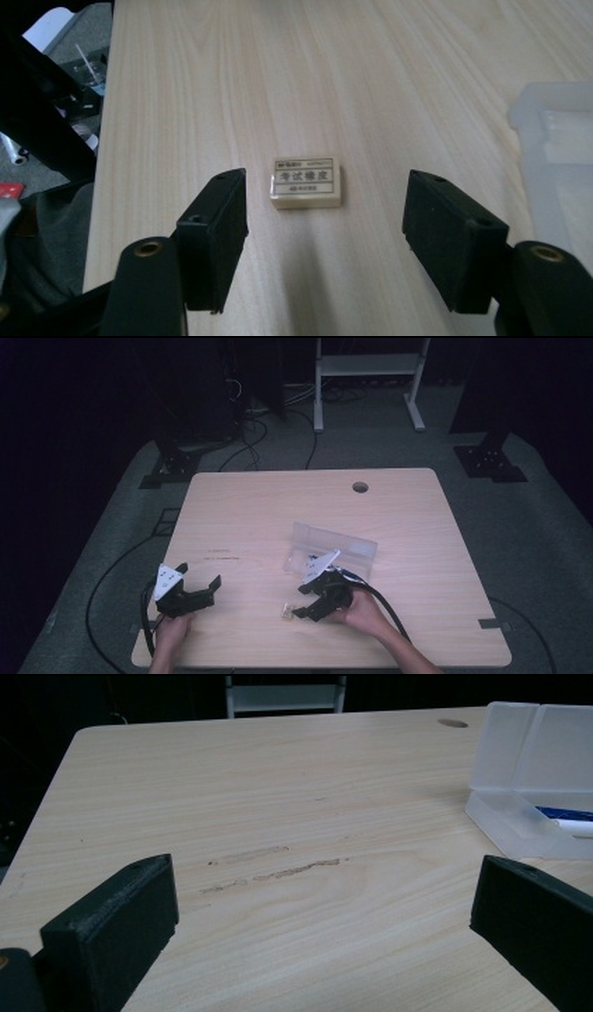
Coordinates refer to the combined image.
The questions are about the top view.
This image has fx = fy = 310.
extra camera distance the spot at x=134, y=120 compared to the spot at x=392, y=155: 3.4cm.
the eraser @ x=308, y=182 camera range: 14.0cm.
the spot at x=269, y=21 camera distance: 21.2cm.
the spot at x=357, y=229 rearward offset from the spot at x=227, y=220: 6.2cm.
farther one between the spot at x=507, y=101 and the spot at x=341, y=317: The spot at x=507, y=101.
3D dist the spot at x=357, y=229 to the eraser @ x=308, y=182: 3.1cm.
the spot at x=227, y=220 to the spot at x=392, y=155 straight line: 10.3cm.
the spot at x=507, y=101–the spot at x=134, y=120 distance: 21.4cm.
